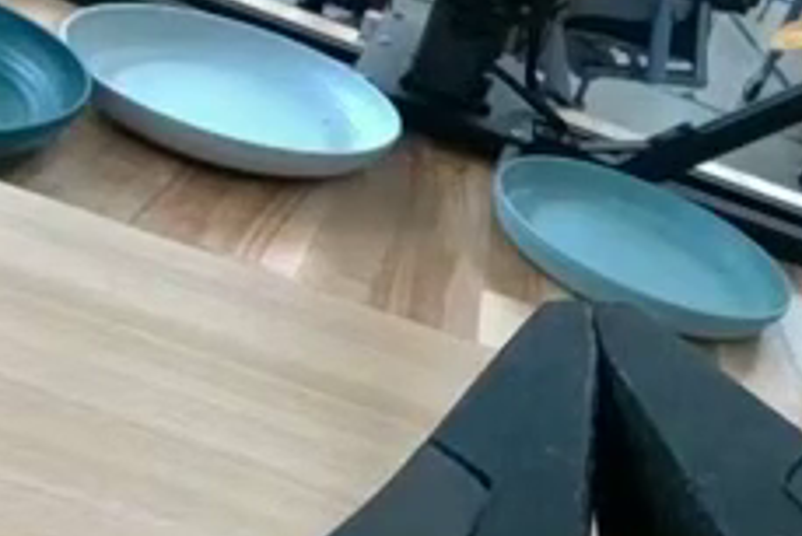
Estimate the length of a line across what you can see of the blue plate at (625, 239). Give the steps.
True size ≈ 18.4 cm
Opposite edges: (494, 191), (786, 308)
Size in the image = sqrt((786 - 494)^2 + (308 - 191)^2) = 315 px
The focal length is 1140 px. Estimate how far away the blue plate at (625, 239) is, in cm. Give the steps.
Depth = focal length * true size / size in the image = 1140 * 18.4 / 315 = 66.6 cm
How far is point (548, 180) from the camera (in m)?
0.725
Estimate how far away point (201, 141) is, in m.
0.580
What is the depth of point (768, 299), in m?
0.665
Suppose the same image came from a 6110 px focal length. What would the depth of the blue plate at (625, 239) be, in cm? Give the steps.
Depth = focal length * true size / size in the image = 6110 * 18.4 / 315 = 356.9 cm
